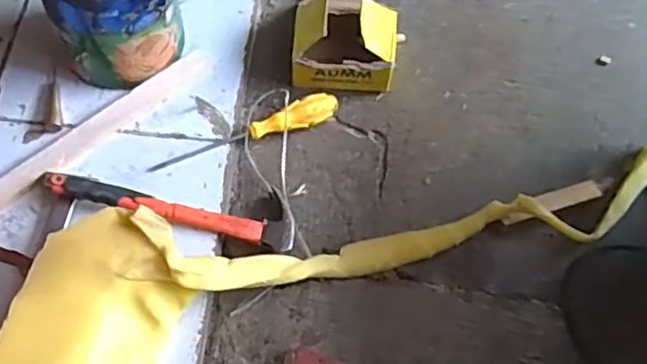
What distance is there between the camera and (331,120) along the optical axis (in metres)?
0.754

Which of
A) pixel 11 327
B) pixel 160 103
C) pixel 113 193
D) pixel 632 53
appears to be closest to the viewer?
pixel 11 327

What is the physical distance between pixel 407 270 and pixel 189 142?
0.906 ft

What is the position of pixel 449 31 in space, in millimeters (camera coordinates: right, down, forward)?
(152, -187, 828)

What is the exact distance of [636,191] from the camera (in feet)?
2.332

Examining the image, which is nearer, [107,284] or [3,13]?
[107,284]

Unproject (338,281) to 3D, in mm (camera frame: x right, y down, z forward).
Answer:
(12, 104, 664)

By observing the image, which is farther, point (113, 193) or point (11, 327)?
point (113, 193)

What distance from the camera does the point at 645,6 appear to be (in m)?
0.859

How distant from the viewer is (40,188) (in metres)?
0.661

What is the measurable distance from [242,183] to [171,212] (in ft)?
0.310

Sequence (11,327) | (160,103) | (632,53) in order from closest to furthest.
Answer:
(11,327) → (160,103) → (632,53)

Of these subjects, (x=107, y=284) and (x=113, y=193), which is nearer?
(x=107, y=284)

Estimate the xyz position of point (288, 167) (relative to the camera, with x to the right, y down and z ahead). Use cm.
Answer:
(-4.3, -1.5, 71.5)

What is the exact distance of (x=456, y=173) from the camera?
724 mm

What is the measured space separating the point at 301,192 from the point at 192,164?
0.124 m

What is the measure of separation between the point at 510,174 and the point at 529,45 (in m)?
0.198

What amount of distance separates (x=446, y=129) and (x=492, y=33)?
0.161m

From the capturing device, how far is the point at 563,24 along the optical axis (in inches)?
33.05

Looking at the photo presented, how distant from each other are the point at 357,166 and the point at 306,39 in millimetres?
155

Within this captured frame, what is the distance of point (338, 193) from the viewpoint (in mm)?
712

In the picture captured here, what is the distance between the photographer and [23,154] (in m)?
0.680

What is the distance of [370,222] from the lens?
2.283 feet
